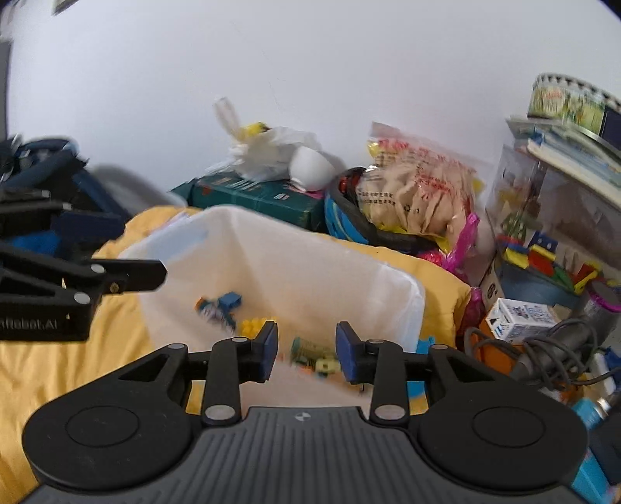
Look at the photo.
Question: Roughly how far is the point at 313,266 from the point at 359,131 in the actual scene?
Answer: 0.430 metres.

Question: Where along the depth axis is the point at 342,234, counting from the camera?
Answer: 0.523 metres.

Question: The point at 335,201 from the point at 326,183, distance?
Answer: 0.093 metres.

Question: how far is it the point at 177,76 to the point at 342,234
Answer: 0.701 metres.

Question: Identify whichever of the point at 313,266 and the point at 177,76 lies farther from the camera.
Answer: The point at 177,76.

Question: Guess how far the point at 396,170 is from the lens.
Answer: 0.504 metres.

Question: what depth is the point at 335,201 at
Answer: 0.520 metres.

